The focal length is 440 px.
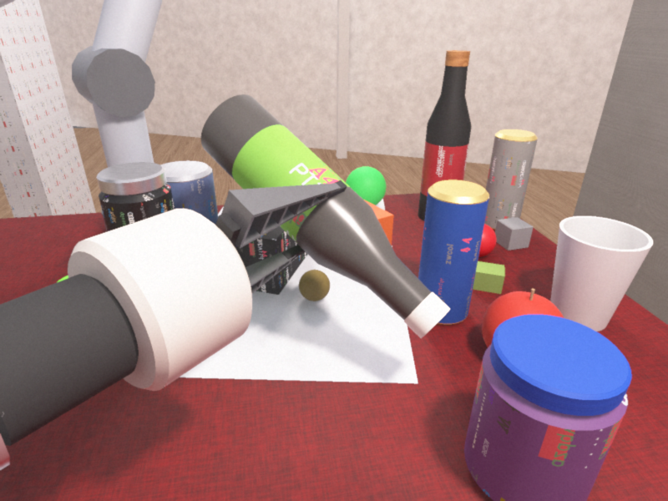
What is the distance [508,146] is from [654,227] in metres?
0.31

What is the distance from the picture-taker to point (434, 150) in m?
0.60

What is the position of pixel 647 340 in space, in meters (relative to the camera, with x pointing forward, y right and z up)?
(0.413, 0.296, -0.085)

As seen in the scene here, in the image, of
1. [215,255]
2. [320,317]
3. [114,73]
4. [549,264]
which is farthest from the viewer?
[549,264]

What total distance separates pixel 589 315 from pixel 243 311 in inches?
13.47

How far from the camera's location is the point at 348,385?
0.36 m

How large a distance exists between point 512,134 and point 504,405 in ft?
1.43

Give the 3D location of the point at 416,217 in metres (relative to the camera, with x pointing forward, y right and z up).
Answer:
(0.667, 0.125, 0.050)

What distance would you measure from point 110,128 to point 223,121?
28.6 cm

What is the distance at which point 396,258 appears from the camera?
1.048 ft

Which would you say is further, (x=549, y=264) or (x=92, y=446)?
(x=549, y=264)

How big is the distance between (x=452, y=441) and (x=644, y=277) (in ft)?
1.90

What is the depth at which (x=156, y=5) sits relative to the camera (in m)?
0.53

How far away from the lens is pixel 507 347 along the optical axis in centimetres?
24.7

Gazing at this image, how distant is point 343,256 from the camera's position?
0.31m

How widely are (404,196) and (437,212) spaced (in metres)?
0.37

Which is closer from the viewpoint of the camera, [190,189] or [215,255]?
[215,255]

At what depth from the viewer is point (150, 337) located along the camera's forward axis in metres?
0.19

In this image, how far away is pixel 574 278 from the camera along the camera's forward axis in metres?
0.40

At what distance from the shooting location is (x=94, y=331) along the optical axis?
187 mm

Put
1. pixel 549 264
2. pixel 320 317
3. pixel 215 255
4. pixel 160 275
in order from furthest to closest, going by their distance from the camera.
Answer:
pixel 549 264 → pixel 320 317 → pixel 215 255 → pixel 160 275

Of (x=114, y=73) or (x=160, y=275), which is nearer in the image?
(x=160, y=275)

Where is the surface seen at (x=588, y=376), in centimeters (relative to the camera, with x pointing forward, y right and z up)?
(22.7, 13.2, -6.5)
